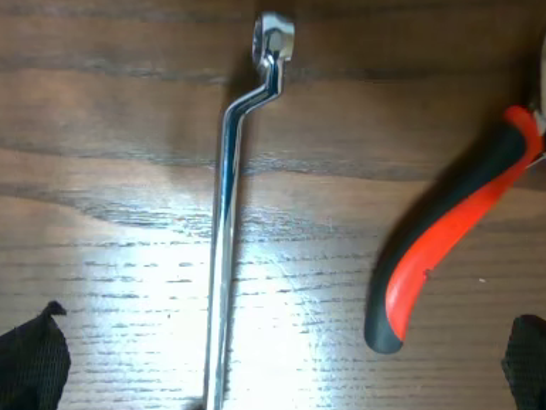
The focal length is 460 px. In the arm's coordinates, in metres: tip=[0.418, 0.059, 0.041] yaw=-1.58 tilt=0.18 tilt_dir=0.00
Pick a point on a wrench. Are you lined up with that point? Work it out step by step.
Wrench: at (227, 216)
Where the gripper would land: (283, 255)
Gap right in the picture ≈ -0.017 m
Gap up in the picture ≈ 0.014 m
Picture right, in the arm's axes = (cos(yaw), sin(yaw)) = (cos(-1.58), sin(-1.58)) = (-0.009, -1.000)
Picture up, in the arm's axes = (-sin(yaw), cos(yaw)) = (1.000, -0.009)
Move = gap right × picture right + gap up × picture up = -0.017 × (-0.009, -1.000) + 0.014 × (1.000, -0.009) = (0.014, 0.017) m
Target = tip + move = (0.418, 0.059) + (0.014, 0.017) = (0.432, 0.076) m
Distance to move = √(0.014² + 0.017²) = 0.022 m
Lined up (within 0.02 m)? 0.022 ≥ 0.02, so no
